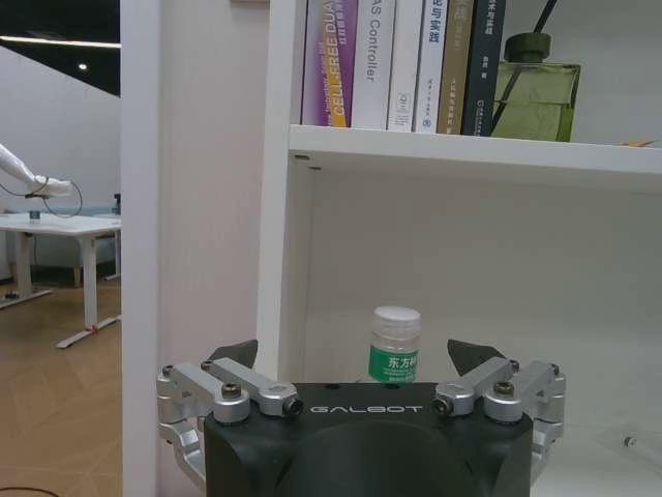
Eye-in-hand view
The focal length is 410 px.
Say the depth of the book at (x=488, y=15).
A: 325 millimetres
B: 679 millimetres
A
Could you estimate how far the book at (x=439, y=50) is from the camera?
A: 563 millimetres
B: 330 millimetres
B
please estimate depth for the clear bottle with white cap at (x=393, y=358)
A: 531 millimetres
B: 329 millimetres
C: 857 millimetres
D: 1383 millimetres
B
